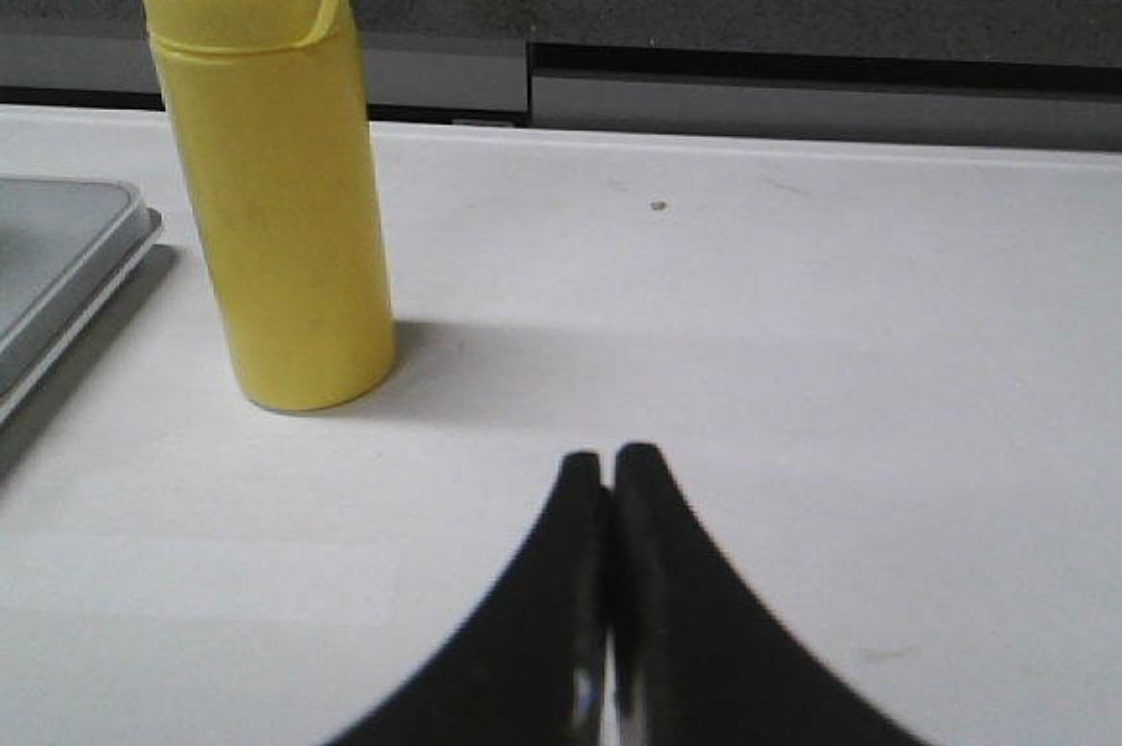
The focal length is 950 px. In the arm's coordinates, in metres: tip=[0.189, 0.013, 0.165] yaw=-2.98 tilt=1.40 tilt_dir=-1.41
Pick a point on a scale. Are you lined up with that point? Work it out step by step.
Scale: at (60, 277)
Going straight down, the gripper lands: below the picture
Offset right in the picture ~ -0.219 m
Offset up in the picture ~ 0.234 m
Picture right, in the arm's axes = (cos(yaw), sin(yaw)) = (cos(-2.98), sin(-2.98)) = (-0.987, -0.161)
Picture up, in the arm's axes = (-sin(yaw), cos(yaw)) = (0.161, -0.987)
Move = offset right * picture right + offset up * picture up = -0.219 * (-0.987, -0.161) + 0.234 * (0.161, -0.987) = (0.254, -0.196) m
Target = tip + move = (0.189, 0.013) + (0.254, -0.196) = (0.443, -0.183) m
Distance to move = sqrt(0.254**2 + (-0.196)**2) = 0.321 m
Lined up (within 0.02 m)? 0.321 >= 0.02, so no
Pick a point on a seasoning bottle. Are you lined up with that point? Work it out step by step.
Seasoning bottle: at (276, 170)
Going straight down, the gripper lands: below the picture
Offset right in the picture ~ -0.110 m
Offset up in the picture ~ 0.193 m
Picture right, in the arm's axes = (cos(yaw), sin(yaw)) = (cos(-2.98), sin(-2.98)) = (-0.987, -0.161)
Picture up, in the arm's axes = (-sin(yaw), cos(yaw)) = (0.161, -0.987)
Move = offset right * picture right + offset up * picture up = -0.110 * (-0.987, -0.161) + 0.193 * (0.161, -0.987) = (0.140, -0.173) m
Target = tip + move = (0.189, 0.013) + (0.140, -0.173) = (0.329, -0.160) m
Distance to move = sqrt(0.140**2 + (-0.173)**2) = 0.223 m
Lined up (within 0.02 m)? 0.223 >= 0.02, so no
